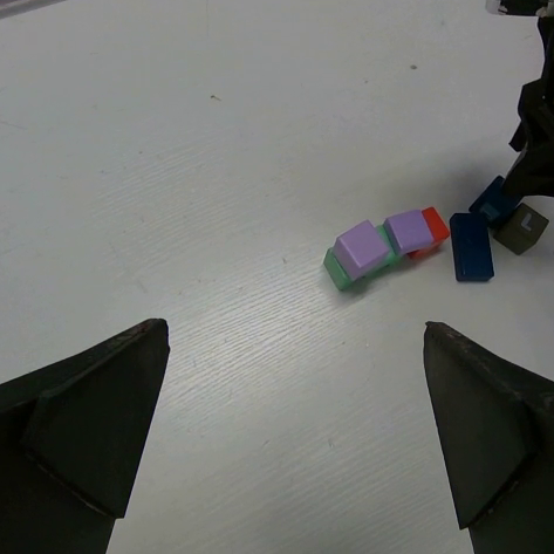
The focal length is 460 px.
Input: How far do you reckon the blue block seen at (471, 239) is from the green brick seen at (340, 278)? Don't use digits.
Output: Thirteen centimetres.
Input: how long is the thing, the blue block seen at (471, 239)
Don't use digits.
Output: Six centimetres.
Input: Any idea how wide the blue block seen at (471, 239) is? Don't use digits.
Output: Three centimetres.
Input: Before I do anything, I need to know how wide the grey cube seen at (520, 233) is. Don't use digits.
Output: Four centimetres.
